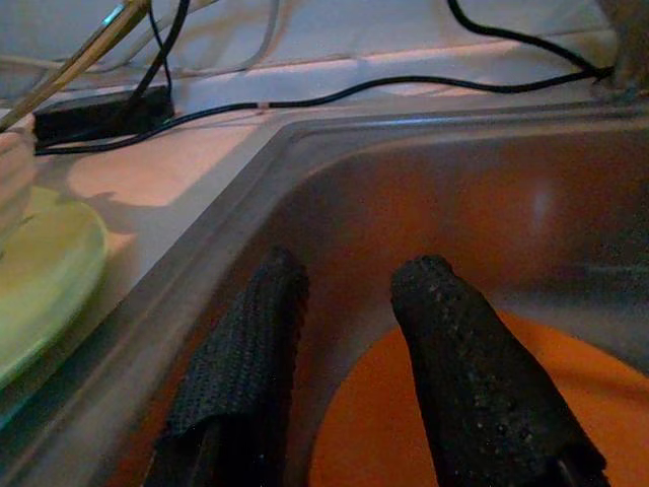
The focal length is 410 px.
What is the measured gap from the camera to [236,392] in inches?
2.37

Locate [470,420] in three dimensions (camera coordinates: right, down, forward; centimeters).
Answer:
(2.2, 2.6, 5.9)

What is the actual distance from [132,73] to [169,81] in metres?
0.046

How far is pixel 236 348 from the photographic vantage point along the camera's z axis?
66mm

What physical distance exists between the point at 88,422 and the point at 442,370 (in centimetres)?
11.0

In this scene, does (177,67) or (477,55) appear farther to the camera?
(177,67)

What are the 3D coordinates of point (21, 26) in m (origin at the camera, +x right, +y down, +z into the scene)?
(-0.312, -0.223, 0.424)

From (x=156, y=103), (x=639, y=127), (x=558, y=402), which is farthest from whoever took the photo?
(x=156, y=103)

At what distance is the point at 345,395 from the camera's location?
11.14 inches

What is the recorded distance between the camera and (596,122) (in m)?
0.286

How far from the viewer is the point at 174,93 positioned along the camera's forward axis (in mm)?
418

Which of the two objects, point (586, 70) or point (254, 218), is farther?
point (586, 70)

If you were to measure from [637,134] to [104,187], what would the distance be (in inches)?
14.82

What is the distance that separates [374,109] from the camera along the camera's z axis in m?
0.357

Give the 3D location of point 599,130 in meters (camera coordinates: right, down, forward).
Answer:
(0.194, -0.077, 0.283)

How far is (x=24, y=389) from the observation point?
137mm

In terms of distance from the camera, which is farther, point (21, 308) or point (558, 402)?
point (21, 308)

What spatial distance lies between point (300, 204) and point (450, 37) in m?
0.213

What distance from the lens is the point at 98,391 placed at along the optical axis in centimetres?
13.0

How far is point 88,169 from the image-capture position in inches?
13.20

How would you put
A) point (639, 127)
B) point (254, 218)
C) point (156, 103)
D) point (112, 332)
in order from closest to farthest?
point (112, 332)
point (254, 218)
point (639, 127)
point (156, 103)

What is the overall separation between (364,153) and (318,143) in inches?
1.43

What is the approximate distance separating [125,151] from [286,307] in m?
0.343
